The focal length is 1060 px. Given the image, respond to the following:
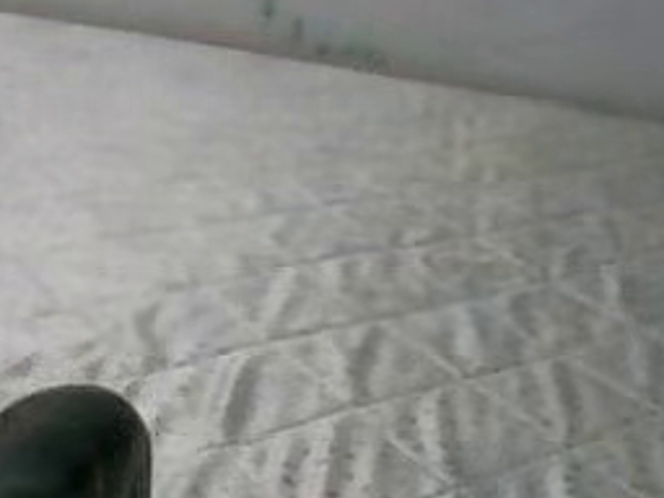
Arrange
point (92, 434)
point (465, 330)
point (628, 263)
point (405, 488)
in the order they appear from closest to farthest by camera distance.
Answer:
1. point (92, 434)
2. point (405, 488)
3. point (465, 330)
4. point (628, 263)

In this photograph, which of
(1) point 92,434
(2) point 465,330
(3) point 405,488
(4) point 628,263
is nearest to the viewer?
(1) point 92,434

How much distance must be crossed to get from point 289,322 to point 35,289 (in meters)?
0.179

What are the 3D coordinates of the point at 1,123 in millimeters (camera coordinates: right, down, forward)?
(-310, -115, 1042)

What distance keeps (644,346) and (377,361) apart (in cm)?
21.8

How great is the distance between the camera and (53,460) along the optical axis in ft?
0.274

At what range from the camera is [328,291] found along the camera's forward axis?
2.618 ft

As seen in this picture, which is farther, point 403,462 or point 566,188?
point 566,188

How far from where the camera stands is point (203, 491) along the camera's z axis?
0.566m

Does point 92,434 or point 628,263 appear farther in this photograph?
point 628,263

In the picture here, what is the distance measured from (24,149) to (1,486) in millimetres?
949

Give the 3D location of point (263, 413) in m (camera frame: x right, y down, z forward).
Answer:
(-0.042, 0.102, 0.640)

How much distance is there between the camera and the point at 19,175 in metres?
0.932

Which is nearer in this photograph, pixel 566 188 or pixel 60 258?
pixel 60 258

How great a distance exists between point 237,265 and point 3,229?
18.1cm

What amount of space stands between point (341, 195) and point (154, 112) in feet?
0.828

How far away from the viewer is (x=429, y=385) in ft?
2.277

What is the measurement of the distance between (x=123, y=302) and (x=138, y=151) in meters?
0.293

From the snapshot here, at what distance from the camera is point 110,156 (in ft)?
3.250

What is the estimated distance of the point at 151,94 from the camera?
1165 mm

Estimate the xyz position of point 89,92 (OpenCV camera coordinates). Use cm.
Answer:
(-25.1, -15.9, 114.9)

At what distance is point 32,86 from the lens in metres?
1.145

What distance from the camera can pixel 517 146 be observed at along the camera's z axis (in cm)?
116.5
